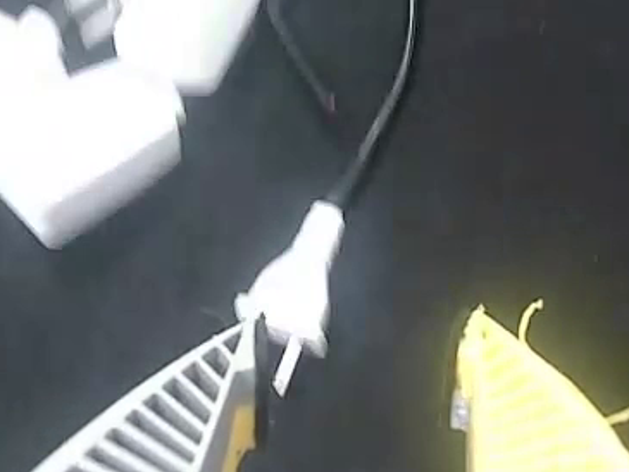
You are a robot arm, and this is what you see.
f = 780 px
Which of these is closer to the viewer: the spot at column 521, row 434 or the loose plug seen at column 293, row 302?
spot at column 521, row 434

